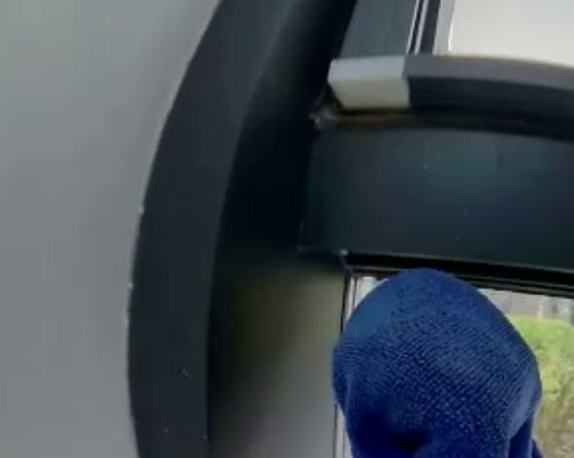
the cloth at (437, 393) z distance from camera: 5.9 cm
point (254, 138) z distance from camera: 12.8 cm
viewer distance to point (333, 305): 18.0 cm
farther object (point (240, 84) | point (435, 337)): Point (240, 84)
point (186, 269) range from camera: 11.5 cm
